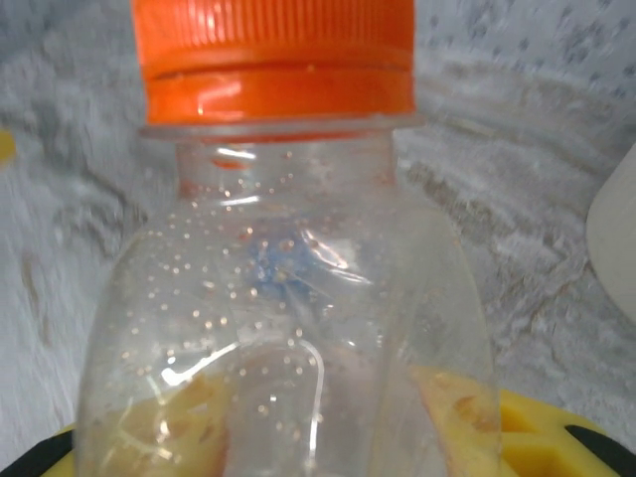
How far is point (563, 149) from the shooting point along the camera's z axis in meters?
0.406

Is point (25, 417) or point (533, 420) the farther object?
point (25, 417)

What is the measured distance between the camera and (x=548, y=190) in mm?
384

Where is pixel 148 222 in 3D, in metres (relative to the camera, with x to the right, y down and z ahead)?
(-0.184, -0.018, 0.416)

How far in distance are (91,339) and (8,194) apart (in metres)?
0.247

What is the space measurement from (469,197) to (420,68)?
7.91 inches

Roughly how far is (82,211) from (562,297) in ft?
1.623

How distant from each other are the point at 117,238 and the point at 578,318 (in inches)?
17.58

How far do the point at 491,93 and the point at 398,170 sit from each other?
0.518ft

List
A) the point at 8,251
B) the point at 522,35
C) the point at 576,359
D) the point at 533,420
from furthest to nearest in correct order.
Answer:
the point at 522,35 → the point at 8,251 → the point at 576,359 → the point at 533,420

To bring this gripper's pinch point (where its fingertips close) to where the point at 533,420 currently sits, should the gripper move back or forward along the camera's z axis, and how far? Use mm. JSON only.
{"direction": "back", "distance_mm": 29}

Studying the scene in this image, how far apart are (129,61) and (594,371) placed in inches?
26.06

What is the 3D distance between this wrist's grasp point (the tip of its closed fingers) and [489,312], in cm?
28.2

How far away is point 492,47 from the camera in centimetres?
48.8

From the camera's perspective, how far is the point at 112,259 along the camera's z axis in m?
0.399

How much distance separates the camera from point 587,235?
1.159 ft

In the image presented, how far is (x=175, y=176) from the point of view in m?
0.443

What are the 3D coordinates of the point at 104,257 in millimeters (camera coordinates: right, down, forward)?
(-223, 20, 401)

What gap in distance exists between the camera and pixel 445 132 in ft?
1.420

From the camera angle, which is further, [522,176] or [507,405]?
[522,176]

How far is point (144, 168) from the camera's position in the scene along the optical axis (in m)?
0.454

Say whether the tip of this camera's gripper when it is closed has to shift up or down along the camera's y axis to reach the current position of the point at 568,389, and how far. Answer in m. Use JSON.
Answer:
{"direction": "down", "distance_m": 0.082}

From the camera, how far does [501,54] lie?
1.594ft

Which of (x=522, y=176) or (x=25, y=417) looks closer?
(x=25, y=417)

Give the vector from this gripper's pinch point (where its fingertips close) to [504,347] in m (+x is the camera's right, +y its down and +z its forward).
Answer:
(0.152, 0.054, 0.225)

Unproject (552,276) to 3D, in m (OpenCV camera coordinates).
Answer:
(0.207, 0.034, 0.342)

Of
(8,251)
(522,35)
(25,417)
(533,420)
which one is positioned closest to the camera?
(533,420)
